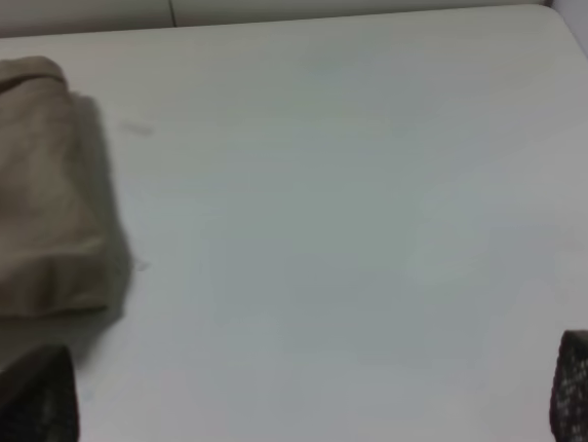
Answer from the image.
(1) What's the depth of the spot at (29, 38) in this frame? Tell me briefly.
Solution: 26.7 inches from the camera.
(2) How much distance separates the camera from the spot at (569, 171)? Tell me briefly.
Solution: 20.6 inches or so.
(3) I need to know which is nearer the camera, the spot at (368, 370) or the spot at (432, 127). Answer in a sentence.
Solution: That would be the spot at (368, 370).
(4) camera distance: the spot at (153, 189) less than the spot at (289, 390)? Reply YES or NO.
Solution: NO.
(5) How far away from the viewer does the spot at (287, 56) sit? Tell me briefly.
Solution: 25.3 inches or so.
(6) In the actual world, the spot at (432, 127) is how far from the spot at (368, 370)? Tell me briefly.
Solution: Around 9.8 inches.
